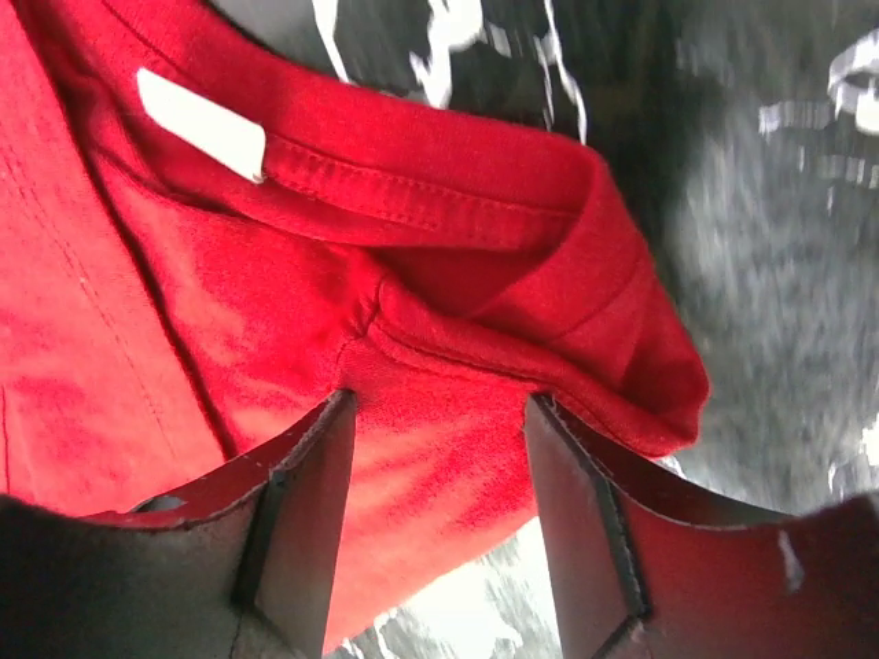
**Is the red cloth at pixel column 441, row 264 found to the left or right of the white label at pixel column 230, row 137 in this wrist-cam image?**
right

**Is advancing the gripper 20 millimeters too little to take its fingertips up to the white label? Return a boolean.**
true

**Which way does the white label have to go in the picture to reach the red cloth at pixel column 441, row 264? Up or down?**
down

